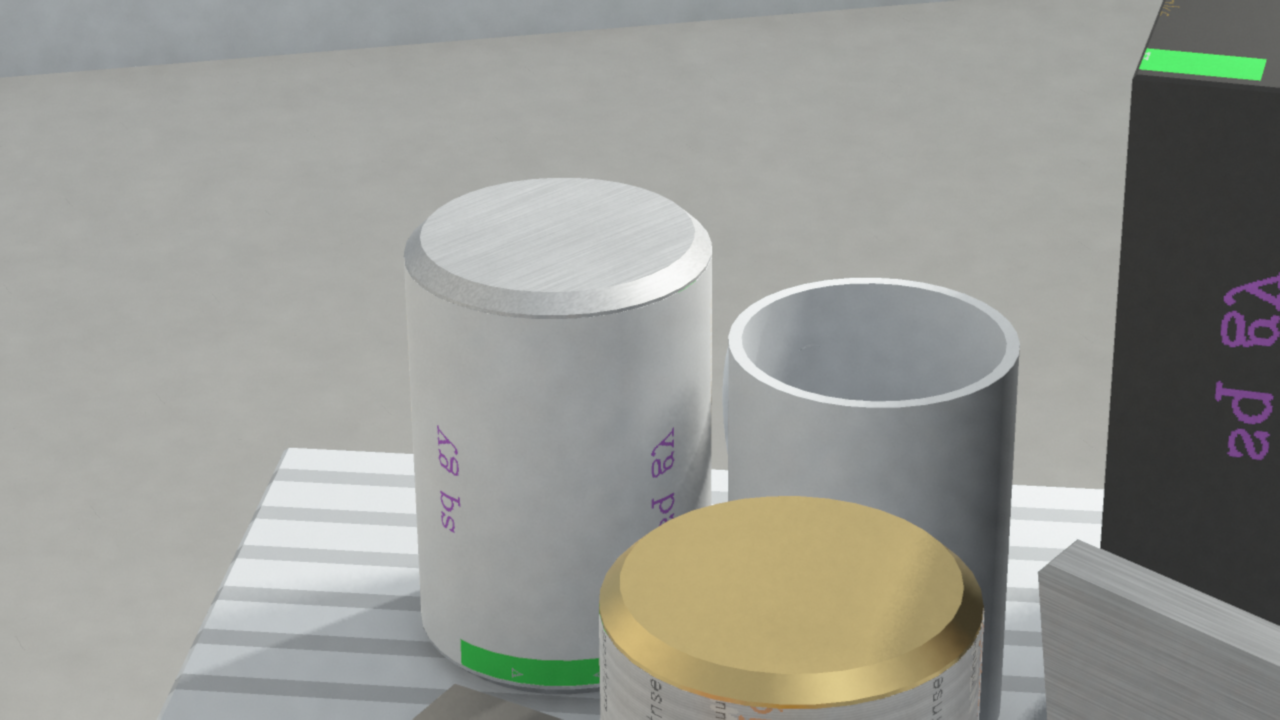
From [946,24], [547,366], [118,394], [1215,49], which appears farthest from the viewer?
[946,24]

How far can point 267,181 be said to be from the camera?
333.3 centimetres

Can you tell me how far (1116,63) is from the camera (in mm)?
3625

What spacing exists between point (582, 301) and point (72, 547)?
1997 mm

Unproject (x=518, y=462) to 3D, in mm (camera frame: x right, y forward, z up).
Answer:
(-29, 714, -24)

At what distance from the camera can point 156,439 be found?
9.193ft

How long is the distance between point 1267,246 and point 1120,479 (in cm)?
5.9

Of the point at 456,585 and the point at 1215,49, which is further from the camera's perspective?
the point at 456,585

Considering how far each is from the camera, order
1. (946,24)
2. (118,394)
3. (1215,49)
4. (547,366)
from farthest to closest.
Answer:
(946,24), (118,394), (547,366), (1215,49)

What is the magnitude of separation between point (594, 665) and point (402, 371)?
7.195 ft

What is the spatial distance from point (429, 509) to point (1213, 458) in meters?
0.22

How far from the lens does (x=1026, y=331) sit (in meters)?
2.98

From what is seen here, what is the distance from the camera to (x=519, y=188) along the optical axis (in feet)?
2.46

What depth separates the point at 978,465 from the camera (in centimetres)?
68.7

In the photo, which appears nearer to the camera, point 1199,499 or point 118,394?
point 1199,499

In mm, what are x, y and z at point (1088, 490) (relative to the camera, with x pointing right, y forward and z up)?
(124, 836, -36)

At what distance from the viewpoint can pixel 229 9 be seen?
363.7cm

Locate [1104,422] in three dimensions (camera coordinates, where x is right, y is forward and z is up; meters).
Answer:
(0.431, 2.815, -0.058)

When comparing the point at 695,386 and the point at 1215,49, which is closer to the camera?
the point at 1215,49

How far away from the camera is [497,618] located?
736mm

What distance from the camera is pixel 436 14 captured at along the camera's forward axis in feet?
12.12

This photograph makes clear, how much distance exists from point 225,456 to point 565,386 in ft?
6.89

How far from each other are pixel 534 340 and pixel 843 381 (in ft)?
0.28
